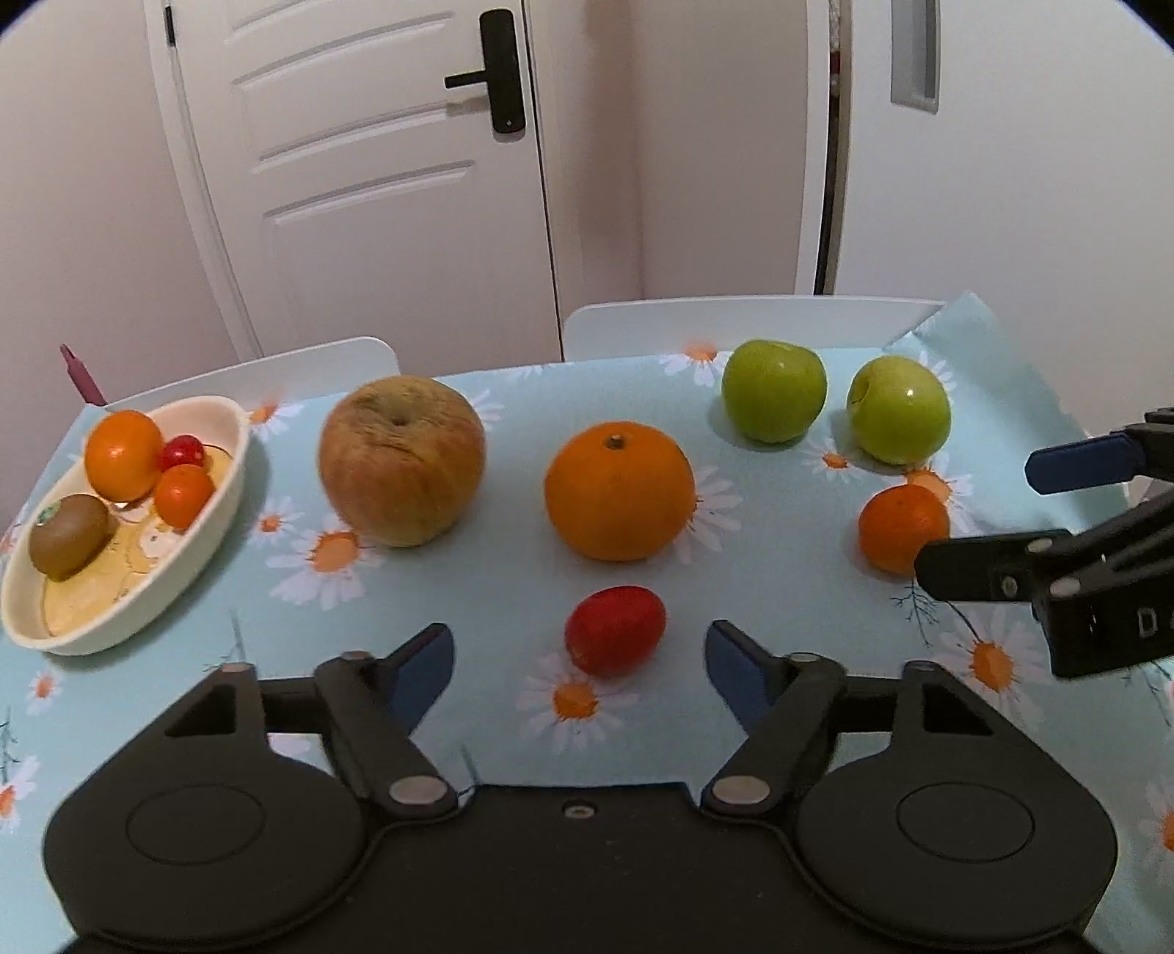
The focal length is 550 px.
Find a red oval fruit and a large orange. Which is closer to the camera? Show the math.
Red oval fruit: at (617, 627), depth: about 16.6 cm
Large orange: at (621, 492), depth: about 19.3 cm
Depths: 16.6 < 19.3
Closer to the camera: red oval fruit
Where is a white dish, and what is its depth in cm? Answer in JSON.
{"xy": [218, 422], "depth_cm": 28.5}
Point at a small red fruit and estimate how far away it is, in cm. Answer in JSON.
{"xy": [185, 448], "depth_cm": 26.0}
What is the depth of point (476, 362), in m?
1.273
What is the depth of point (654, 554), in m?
0.218
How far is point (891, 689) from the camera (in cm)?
8.2
